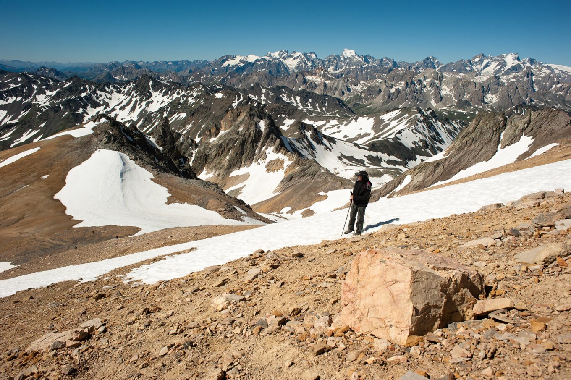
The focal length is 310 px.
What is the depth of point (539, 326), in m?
4.621
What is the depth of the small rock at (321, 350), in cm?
553.1
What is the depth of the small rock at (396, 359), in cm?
483.2
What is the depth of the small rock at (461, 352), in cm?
462.5
